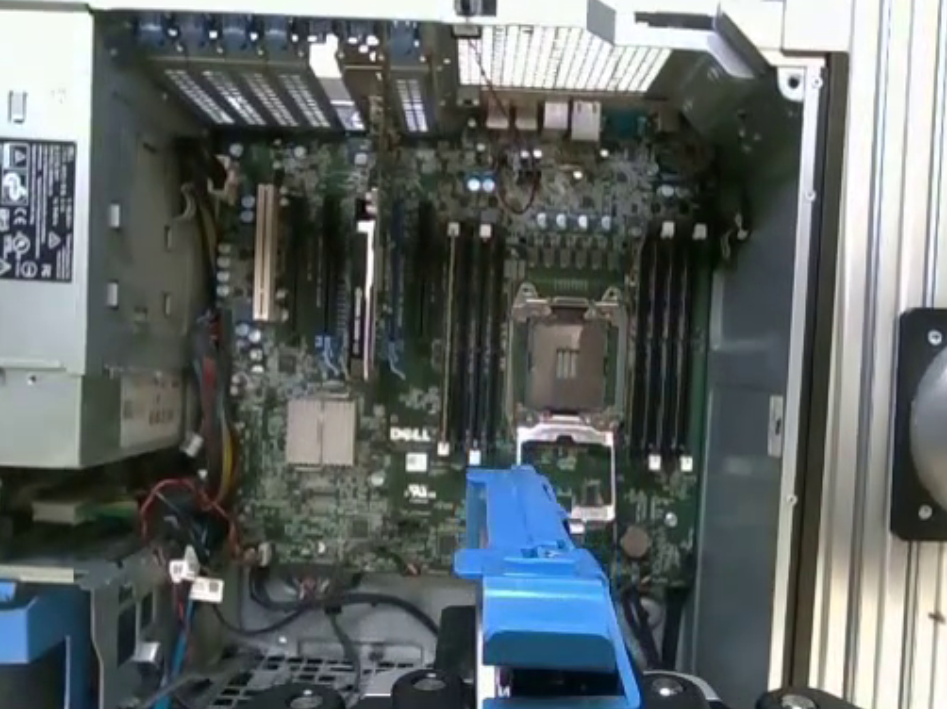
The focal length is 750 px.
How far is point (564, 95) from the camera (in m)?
0.451
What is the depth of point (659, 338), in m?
0.492
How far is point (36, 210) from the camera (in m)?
0.343
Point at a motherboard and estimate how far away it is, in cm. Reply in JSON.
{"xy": [485, 295], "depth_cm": 48.9}
